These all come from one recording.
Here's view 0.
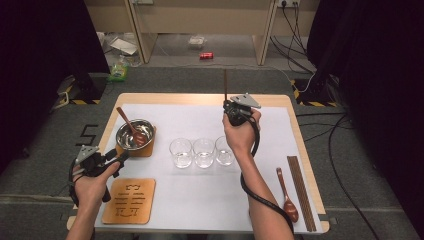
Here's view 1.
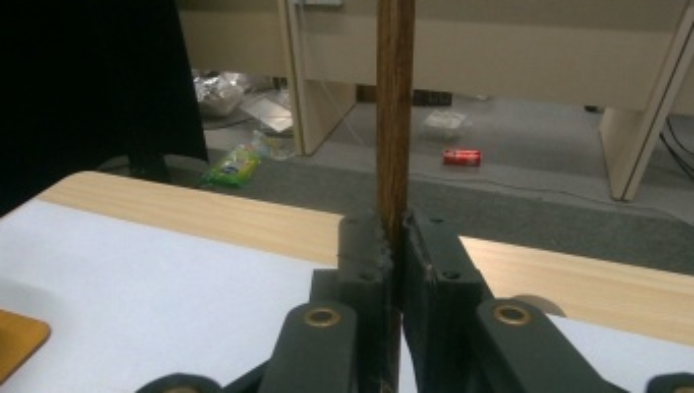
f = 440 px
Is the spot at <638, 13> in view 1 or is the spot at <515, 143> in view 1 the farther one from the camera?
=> the spot at <515, 143> in view 1
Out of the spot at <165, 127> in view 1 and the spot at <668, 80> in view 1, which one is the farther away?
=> the spot at <165, 127> in view 1
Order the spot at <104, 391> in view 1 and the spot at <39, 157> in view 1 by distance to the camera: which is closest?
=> the spot at <104, 391> in view 1
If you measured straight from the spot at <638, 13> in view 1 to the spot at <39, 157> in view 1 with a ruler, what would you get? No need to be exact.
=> ~1.7 metres
